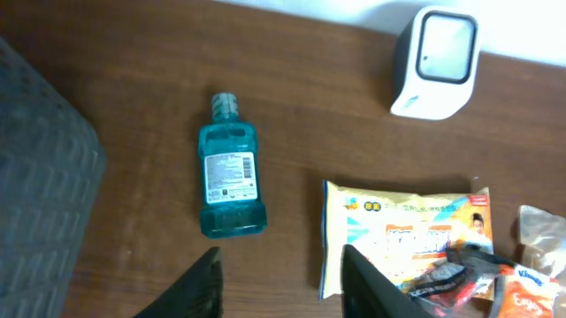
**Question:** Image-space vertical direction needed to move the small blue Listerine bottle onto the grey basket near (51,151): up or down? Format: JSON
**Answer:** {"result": "up"}

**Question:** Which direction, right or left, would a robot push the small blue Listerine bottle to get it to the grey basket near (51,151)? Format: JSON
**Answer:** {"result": "left"}

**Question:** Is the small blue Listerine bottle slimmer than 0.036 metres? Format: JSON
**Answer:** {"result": false}

